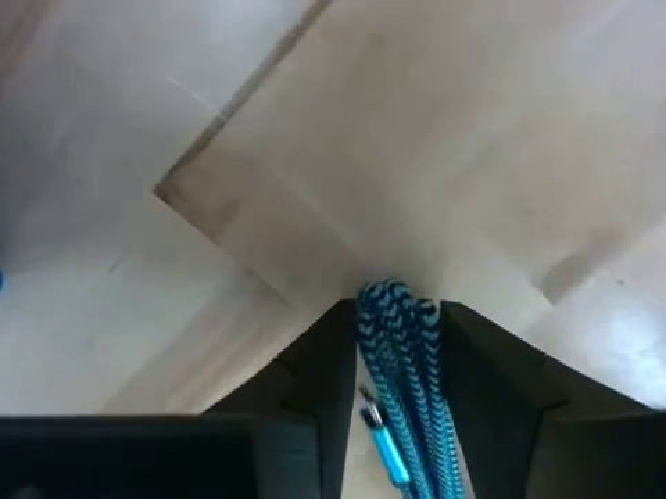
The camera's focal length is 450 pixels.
the point at (x=612, y=376)-the point at (x=326, y=198) closer to camera:
the point at (x=326, y=198)
true distance the point at (x=607, y=27) to the point at (x=326, y=198):
6.8 cm
distance the point at (x=584, y=234) to the point at (x=605, y=149):
2.1 cm
camera depth of the point at (x=607, y=27):
8.7 cm
